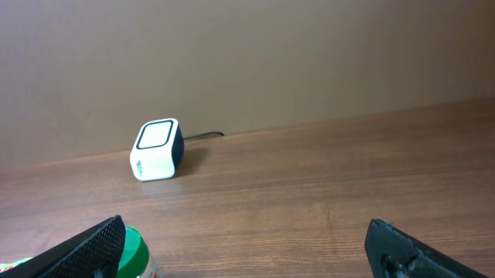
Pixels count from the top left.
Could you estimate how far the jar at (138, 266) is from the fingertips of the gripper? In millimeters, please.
The jar at (138, 266) is located 185 millimeters from the end effector's fingertips.

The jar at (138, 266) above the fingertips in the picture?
No.

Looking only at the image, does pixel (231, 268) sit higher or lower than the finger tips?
Pixel (231, 268) is lower in the image.

